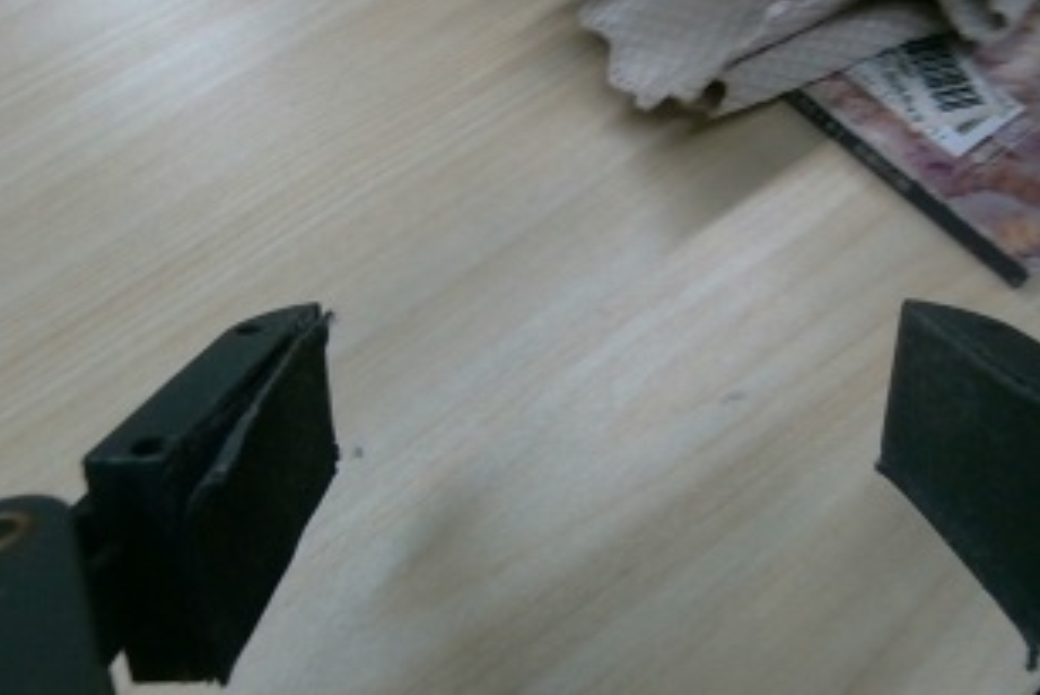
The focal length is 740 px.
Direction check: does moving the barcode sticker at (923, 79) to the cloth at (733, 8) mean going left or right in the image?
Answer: Left.
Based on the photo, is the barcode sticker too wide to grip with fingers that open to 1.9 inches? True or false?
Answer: False.
